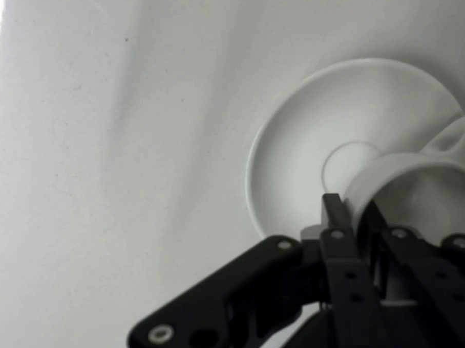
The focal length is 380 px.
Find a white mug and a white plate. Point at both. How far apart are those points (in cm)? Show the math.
White mug: pixel (432, 198), depth ≈ 19.6 cm
White plate: pixel (366, 111), depth ≈ 19.2 cm
Gap across the image ≈ 5.7 cm
Depth gap = 19.6 − 19.2 = 0.4 cm
Distance = √(gap across the image² + depth gap²) = √(5.7² + 0.4²) = 5.7 cm
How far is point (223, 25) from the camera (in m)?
0.176
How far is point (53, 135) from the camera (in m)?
0.183
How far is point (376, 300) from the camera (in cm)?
8.9
